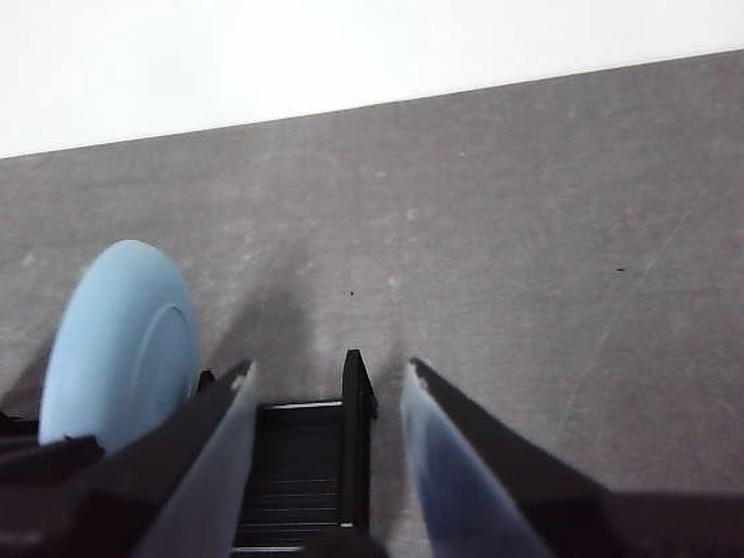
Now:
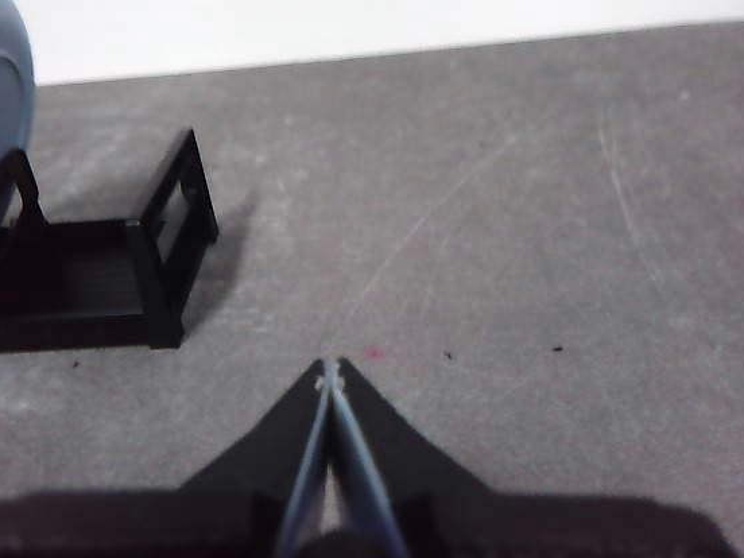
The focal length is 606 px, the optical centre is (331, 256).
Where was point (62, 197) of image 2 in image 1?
[220, 336]
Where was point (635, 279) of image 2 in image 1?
out of view
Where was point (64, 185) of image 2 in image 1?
[217, 319]
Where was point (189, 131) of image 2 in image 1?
[355, 353]
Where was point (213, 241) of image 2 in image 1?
[375, 418]
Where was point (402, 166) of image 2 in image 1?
[541, 304]
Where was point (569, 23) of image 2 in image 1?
[704, 39]
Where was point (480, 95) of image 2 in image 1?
[611, 174]
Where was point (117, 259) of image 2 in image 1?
[296, 445]
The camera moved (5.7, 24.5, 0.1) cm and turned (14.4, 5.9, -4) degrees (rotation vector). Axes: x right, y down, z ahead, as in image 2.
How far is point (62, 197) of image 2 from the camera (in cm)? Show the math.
In image 1: (220, 336)
Lens distortion: small
Without the rotation = (220, 336) rotated by (-14.4, -5.9, 4) degrees = (132, 493)
Parallax in y = 493 - 197 = 296 px
Pixels from centre = 493 - 256 = 237 px
Depth = (focal length * move down - pixels from centre * move ahead) / parallax = (606 * 24.5 - 237 * 0.1) / 296 = (14847 - 23.7) / 296 = 14823.3 / 296 = 50.1 cm
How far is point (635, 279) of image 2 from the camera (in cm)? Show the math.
In image 1: out of view, so can't triangulate
Depth ≈ 33.6 cm
